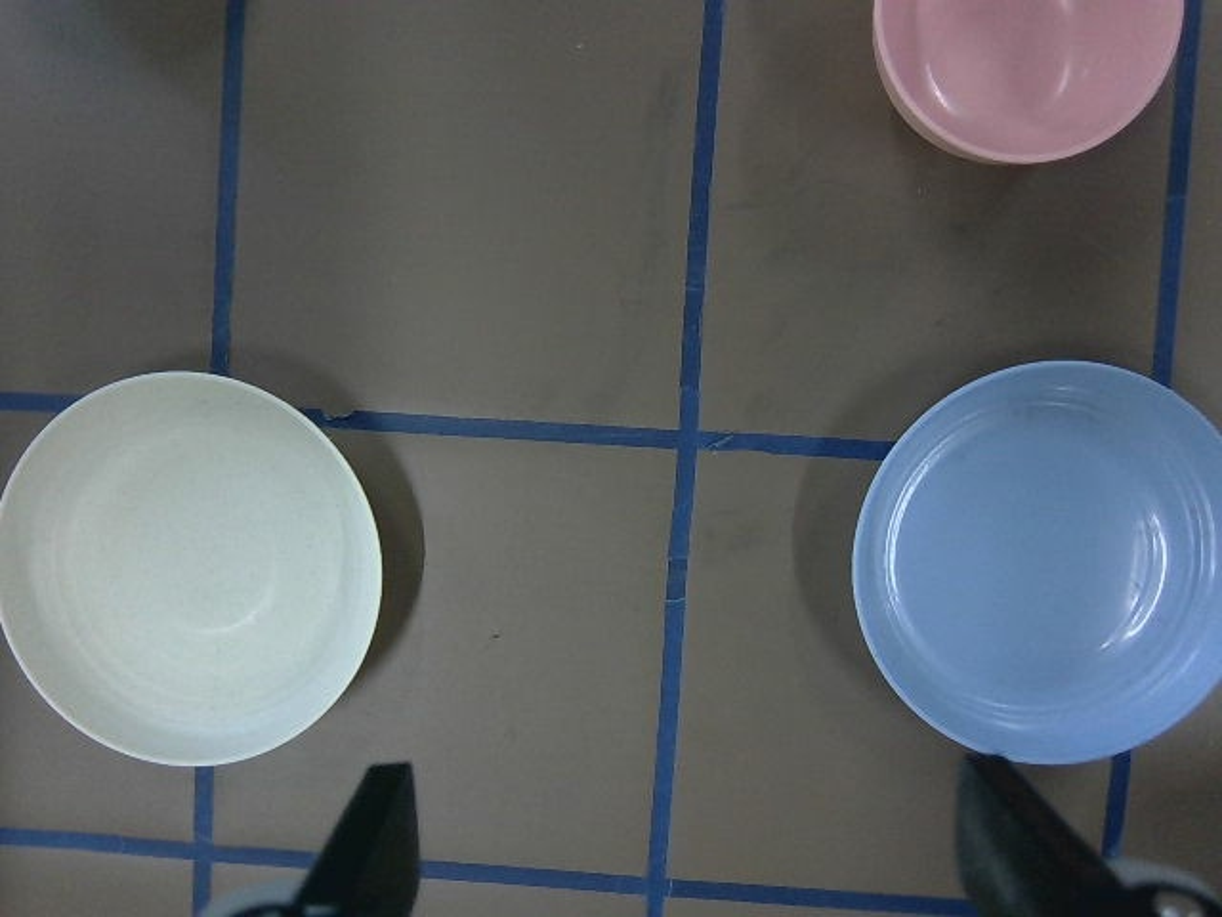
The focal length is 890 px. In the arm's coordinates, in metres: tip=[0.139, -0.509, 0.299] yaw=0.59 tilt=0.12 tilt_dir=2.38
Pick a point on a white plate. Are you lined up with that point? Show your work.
White plate: at (193, 558)
Going straight down, the gripper lands at: (656, 570)
Error right in the picture ≈ -0.243 m
Error up in the picture ≈ 0.012 m
Picture right, in the arm's axes = (cos(yaw), sin(yaw)) = (cos(0.59), sin(0.59)) = (0.831, 0.556)
Picture up, in the arm's axes = (-sin(yaw), cos(yaw)) = (-0.556, 0.831)
Move = error right × picture right + error up × picture up = -0.243 × (0.831, 0.556) + 0.012 × (-0.556, 0.831) = (-0.209, -0.125) m
Goal = tip + move = (0.139, -0.509) + (-0.209, -0.125) = (-0.070, -0.634) m
Distance to move = √((-0.209)² + (-0.125)²) = 0.244 m
Lined up (within 0.02 m)? 0.244 ≥ 0.02, so no
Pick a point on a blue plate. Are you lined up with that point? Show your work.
Blue plate: at (1037, 587)
Going straight down, the gripper lands at: (656, 570)
Error right in the picture ≈ 0.196 m
Error up in the picture ≈ -0.013 m
Picture right, in the arm's axes = (cos(yaw), sin(yaw)) = (cos(0.59), sin(0.59)) = (0.831, 0.556)
Picture up, in the arm's axes = (-sin(yaw), cos(yaw)) = (-0.556, 0.831)
Move = error right × picture right + error up × picture up = 0.196 × (0.831, 0.556) + (-0.013) × (-0.556, 0.831) = (0.170, 0.098) m
Goal = tip + move = (0.139, -0.509) + (0.170, 0.098) = (0.309, -0.411) m
Distance to move = √(0.170² + 0.098²) = 0.196 m
Lined up (within 0.02 m)? 0.196 ≥ 0.02, so no
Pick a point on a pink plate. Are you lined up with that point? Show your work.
Pink plate: at (1003, 81)
Going straight down, the gripper lands at: (656, 570)
Error right in the picture ≈ 0.179 m
Error up in the picture ≈ 0.241 m
Picture right, in the arm's axes = (cos(yaw), sin(yaw)) = (cos(0.59), sin(0.59)) = (0.831, 0.556)
Picture up, in the arm's axes = (-sin(yaw), cos(yaw)) = (-0.556, 0.831)
Move = error right × picture right + error up × picture up = 0.179 × (0.831, 0.556) + 0.241 × (-0.556, 0.831) = (0.015, 0.300) m
Goal = tip + move = (0.139, -0.509) + (0.015, 0.300) = (0.154, -0.209) m
Distance to move = √(0.015² + 0.300²) = 0.300 m
Lined up (within 0.02 m)? 0.300 ≥ 0.02, so no
